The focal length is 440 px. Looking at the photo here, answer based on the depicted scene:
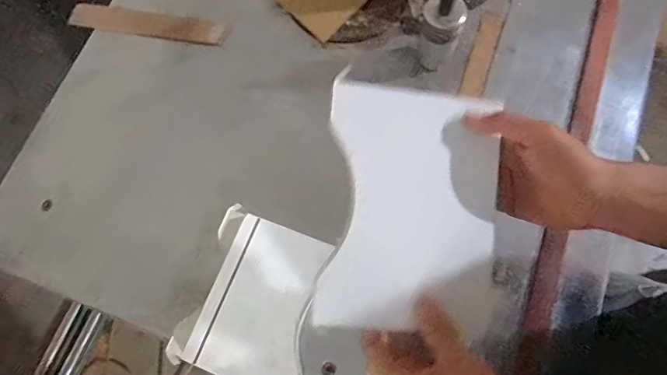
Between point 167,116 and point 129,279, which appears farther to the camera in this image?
point 167,116

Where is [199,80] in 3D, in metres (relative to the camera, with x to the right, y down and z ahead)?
(-0.209, -0.166, 0.677)

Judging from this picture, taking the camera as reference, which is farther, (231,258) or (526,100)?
(526,100)

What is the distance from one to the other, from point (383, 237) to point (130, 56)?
20.55 inches

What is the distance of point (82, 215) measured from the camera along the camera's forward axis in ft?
2.086

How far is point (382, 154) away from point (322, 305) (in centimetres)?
13.1

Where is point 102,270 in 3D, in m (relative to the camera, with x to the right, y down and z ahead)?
(-0.325, 0.116, 0.612)

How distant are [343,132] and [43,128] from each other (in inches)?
20.48

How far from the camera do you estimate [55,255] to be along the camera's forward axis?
0.605 metres

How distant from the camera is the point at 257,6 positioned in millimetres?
696

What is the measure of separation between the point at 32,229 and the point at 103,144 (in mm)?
153

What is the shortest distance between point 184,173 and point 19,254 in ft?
0.792

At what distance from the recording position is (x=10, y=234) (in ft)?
1.977

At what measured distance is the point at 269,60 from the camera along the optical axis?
681 mm

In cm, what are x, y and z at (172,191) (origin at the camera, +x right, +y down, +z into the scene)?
(-24.6, 0.7, 66.3)

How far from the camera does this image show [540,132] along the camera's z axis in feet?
1.109

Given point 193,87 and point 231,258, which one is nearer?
point 231,258

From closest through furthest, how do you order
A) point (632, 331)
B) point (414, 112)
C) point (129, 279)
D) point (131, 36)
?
1. point (414, 112)
2. point (632, 331)
3. point (129, 279)
4. point (131, 36)

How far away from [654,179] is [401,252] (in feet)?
0.646

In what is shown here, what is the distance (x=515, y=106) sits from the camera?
0.646 m

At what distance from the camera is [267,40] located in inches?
26.97

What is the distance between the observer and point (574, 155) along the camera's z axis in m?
0.333

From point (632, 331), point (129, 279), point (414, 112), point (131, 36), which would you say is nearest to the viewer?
point (414, 112)
